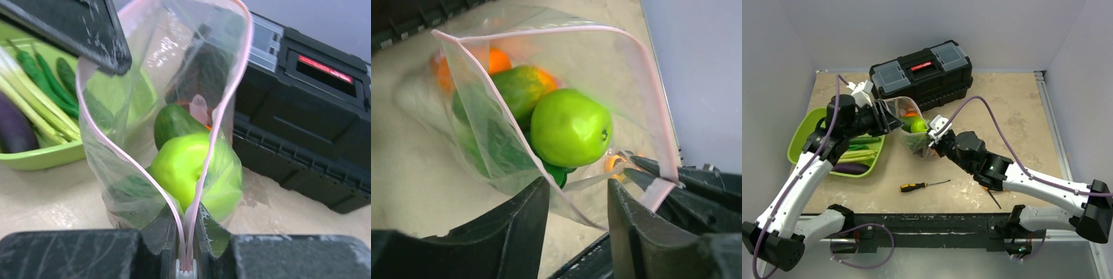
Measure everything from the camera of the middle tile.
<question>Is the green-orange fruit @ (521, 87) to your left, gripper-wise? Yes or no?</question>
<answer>Yes.</answer>
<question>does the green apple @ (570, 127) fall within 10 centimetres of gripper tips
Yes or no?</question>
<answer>Yes.</answer>
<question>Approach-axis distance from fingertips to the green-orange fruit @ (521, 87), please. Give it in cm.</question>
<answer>9.9 centimetres.</answer>
